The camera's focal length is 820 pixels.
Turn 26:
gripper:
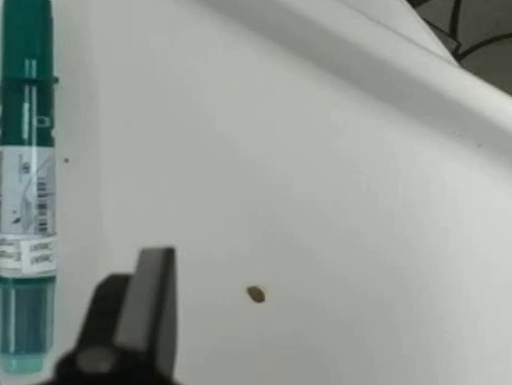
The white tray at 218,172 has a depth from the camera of 32.2 centimeters.
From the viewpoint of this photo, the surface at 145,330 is 12.5 centimeters away.
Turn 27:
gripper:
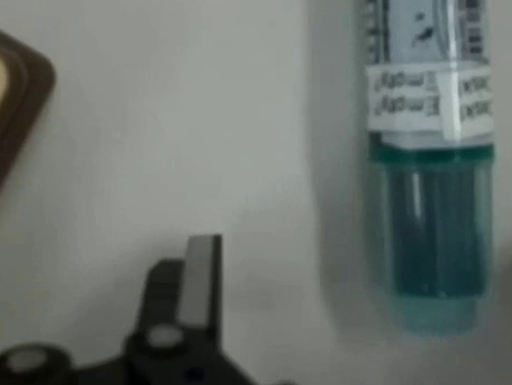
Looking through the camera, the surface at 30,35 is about 16.9 centimeters away.
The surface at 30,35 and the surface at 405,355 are 10.3 centimeters apart.
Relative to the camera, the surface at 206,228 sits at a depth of 17.3 centimeters.
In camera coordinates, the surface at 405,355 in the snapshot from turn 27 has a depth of 17.6 centimeters.
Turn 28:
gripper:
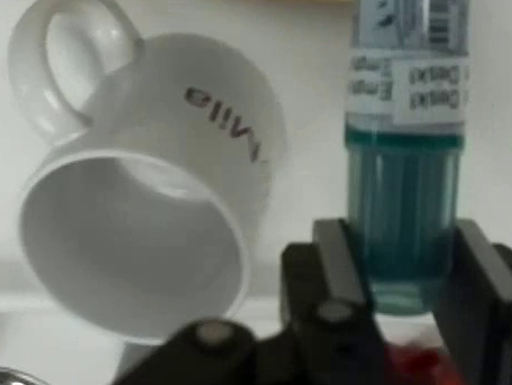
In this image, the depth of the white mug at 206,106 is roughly 29.6 centimeters.
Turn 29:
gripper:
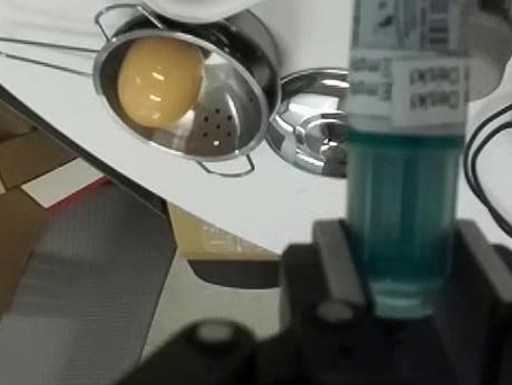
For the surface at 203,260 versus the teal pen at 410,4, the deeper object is the surface at 203,260.
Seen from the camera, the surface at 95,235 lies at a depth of 90.5 centimeters.
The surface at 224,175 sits 54.9 centimeters from the camera.
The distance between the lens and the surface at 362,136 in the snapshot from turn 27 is 17.0 centimeters.
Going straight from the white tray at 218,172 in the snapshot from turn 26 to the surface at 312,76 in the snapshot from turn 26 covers 5.5 centimeters.
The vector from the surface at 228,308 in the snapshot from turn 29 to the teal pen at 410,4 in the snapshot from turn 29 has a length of 74.3 centimeters.
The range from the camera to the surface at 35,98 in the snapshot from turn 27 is 16.3 centimeters.
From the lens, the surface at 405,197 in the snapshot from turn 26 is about 33.8 centimeters away.
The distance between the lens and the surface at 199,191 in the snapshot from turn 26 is 32.1 centimeters.
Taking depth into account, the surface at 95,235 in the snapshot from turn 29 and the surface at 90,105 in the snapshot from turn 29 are 40.4 centimeters apart.
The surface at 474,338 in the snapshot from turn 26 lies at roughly 34.4 centimeters from the camera.
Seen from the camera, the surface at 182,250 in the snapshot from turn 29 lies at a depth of 69.7 centimeters.
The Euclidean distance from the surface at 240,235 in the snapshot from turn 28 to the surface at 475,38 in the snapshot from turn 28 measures 12.4 centimeters.
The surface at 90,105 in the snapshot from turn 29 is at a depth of 52.0 centimeters.
